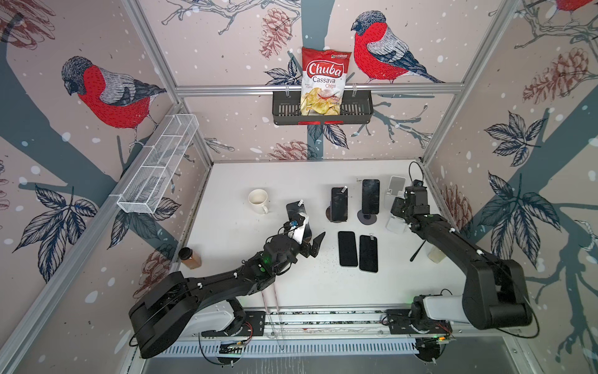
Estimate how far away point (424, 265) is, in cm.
89.9
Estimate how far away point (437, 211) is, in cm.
103.3
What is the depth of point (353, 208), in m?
1.05
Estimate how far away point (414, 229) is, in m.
0.65
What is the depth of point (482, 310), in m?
0.42
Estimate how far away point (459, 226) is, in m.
1.01
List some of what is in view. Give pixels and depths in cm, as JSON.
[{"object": "grey round base stand", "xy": [367, 219], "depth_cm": 100.4}, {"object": "aluminium front rail", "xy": [371, 324], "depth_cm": 75.7}, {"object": "white ceramic mug", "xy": [258, 198], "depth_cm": 100.2}, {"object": "purple-edged black phone", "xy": [339, 200], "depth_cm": 95.7}, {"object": "tall black phone", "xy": [370, 200], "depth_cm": 94.3}]
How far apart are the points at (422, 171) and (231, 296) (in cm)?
111.7
